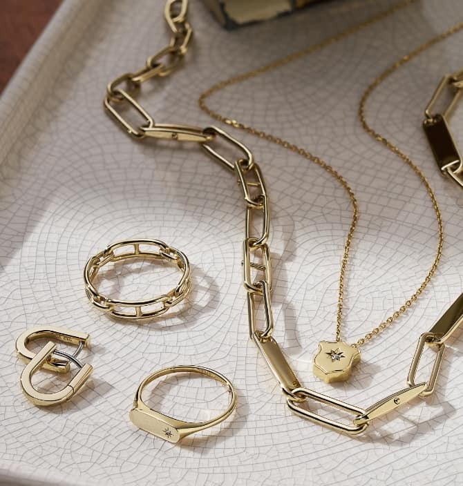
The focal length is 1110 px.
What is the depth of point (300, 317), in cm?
23.8
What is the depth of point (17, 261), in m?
0.248
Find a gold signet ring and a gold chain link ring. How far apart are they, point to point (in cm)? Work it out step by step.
Gold signet ring: pixel (174, 424), depth ~ 21.3 cm
Gold chain link ring: pixel (130, 253), depth ~ 25.0 cm
Difference across the image ~ 3.4 cm
Depth difference = 25.0 - 21.3 = 3.7 cm
Total distance = sqrt(difference across the image**2 + depth difference**2) = sqrt(3.4**2 + 3.7**2) = 5.0 cm
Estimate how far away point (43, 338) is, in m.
0.233
